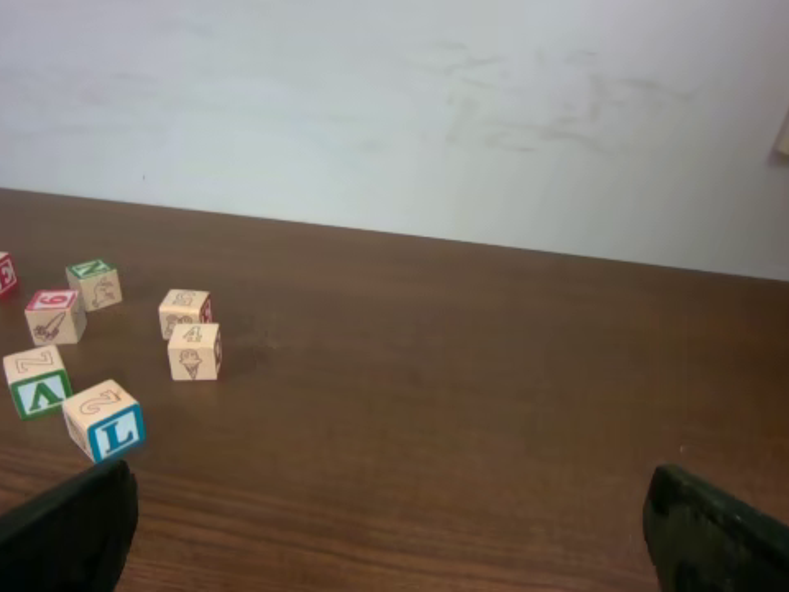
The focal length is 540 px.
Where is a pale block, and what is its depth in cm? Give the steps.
Position in the image: (102, 410)
Edge pixels: (71, 435), (139, 405)
Size in pixels = sqrt((139 - 71)^2 + (435 - 405)^2) = 74 px
True size ≈ 4.0 cm
Distance = focal length * true size / size in pixels = 540 * 4.0 / 74 = 29.2 cm
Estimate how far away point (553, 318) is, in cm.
49.8
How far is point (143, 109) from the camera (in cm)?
59.0
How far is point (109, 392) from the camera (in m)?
0.313
